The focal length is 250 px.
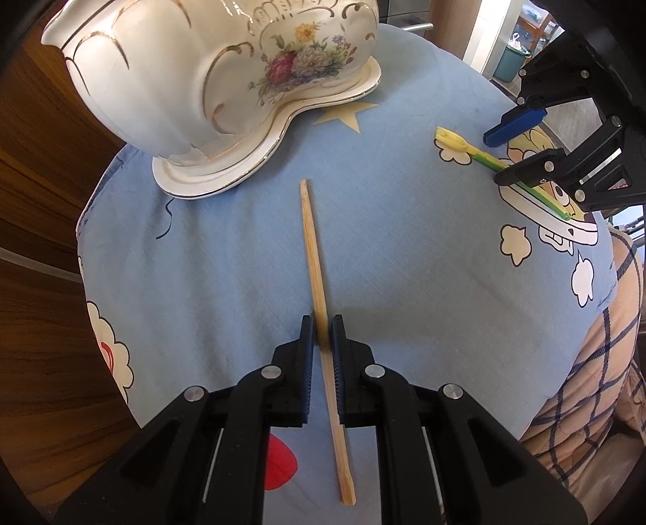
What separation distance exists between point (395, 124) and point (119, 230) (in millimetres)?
217

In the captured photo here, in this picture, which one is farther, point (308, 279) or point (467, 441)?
point (308, 279)

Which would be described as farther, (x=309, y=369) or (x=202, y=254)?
(x=202, y=254)

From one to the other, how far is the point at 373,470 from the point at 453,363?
0.253 feet

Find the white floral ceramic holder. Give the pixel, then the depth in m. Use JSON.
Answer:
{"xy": [218, 77], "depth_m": 0.069}

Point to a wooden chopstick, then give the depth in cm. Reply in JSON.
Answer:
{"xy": [313, 250], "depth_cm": 13.3}

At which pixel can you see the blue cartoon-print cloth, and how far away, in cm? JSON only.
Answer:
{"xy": [404, 250], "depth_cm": 13.1}

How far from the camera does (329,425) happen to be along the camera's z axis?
111mm

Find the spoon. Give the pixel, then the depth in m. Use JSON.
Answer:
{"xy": [468, 152], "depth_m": 0.143}

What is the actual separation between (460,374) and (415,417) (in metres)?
0.078

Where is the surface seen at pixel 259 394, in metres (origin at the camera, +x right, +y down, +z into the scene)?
(-0.018, 0.040, 0.067)

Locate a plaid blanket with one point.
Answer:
(586, 384)

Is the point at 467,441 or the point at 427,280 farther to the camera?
the point at 427,280

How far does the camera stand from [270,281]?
13.1cm

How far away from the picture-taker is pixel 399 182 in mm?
141

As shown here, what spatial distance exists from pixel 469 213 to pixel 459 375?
0.321 ft

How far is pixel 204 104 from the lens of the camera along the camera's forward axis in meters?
0.076

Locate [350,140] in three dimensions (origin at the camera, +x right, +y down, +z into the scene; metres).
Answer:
(0.021, -0.083, 0.151)

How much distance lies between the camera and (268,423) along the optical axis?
0.203 feet

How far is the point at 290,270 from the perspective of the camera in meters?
0.132

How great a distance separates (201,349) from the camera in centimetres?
12.2

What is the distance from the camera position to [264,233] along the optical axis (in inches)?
5.41
